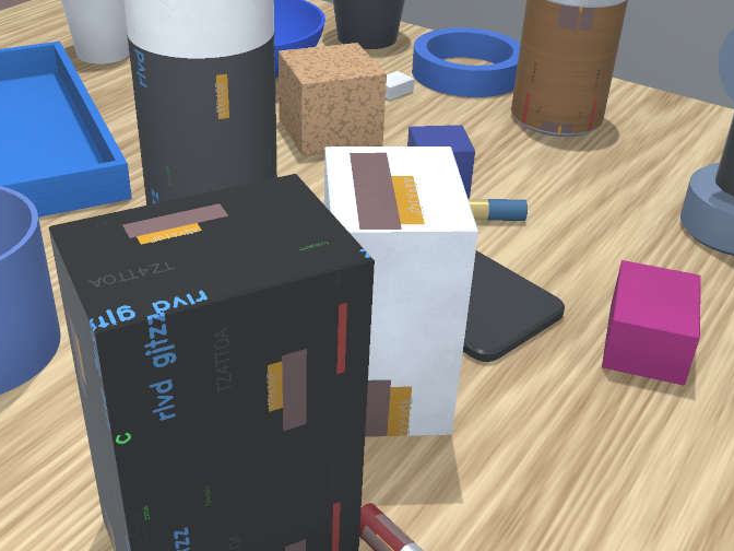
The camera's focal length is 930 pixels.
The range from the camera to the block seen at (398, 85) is 77.5 cm.
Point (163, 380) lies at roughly 29.7 cm from the camera.
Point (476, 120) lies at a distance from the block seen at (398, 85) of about 7.4 cm.
